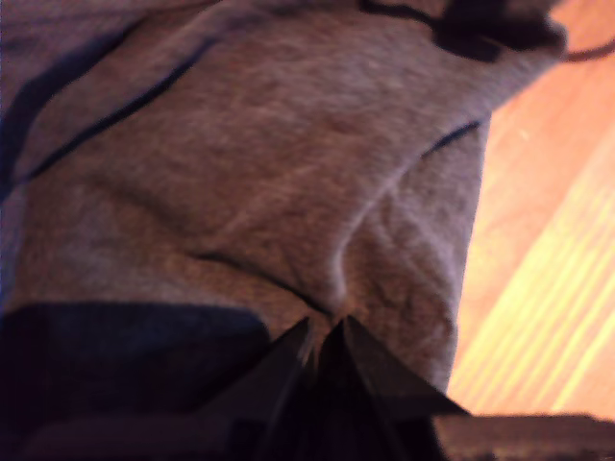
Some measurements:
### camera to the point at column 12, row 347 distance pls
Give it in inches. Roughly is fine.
4 inches.

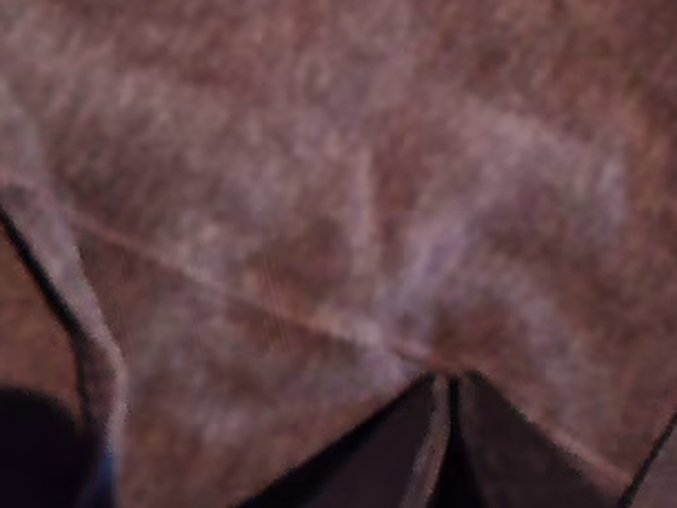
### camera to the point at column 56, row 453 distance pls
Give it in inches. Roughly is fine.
5 inches.

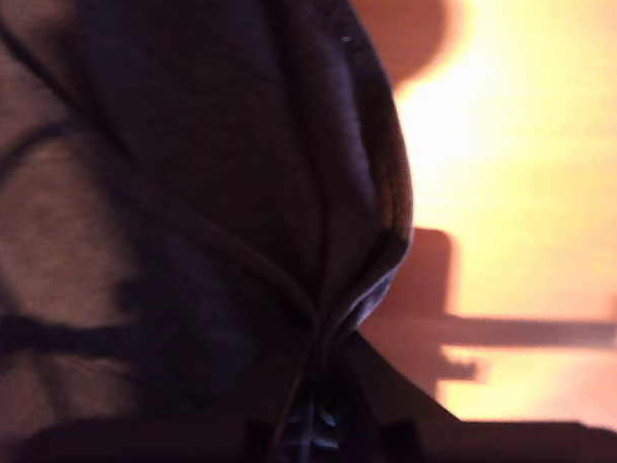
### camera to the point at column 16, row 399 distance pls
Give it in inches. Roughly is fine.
6 inches.

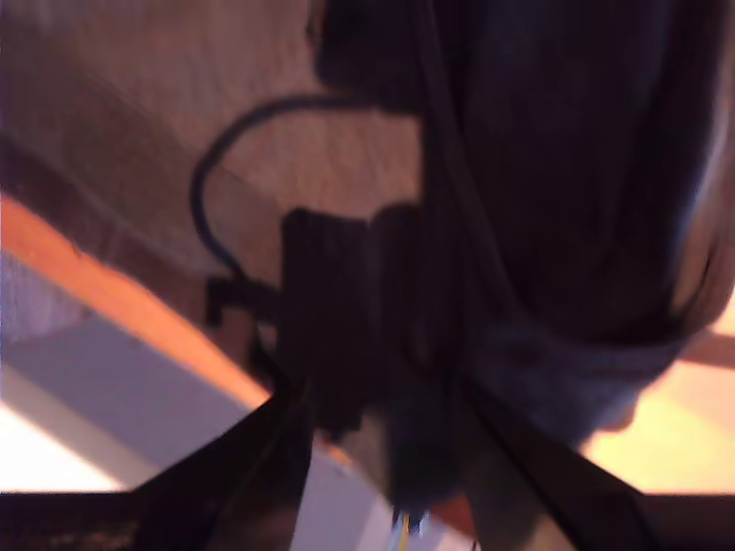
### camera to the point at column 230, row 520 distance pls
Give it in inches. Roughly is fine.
3 inches.

